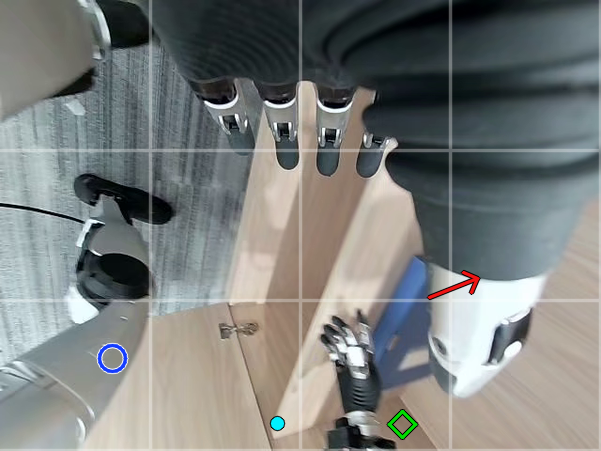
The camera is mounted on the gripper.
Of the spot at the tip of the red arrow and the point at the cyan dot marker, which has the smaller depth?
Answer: The spot at the tip of the red arrow
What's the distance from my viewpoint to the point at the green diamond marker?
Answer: Around 663 mm
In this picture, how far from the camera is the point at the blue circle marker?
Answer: Around 324 mm
